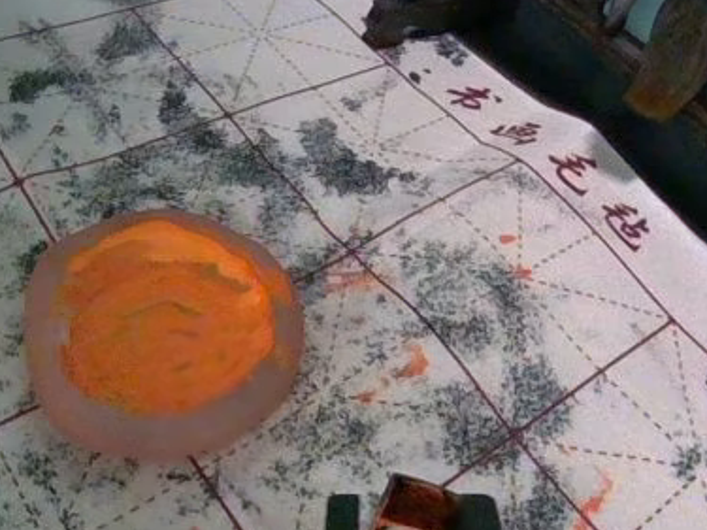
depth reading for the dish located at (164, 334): 0.257 m
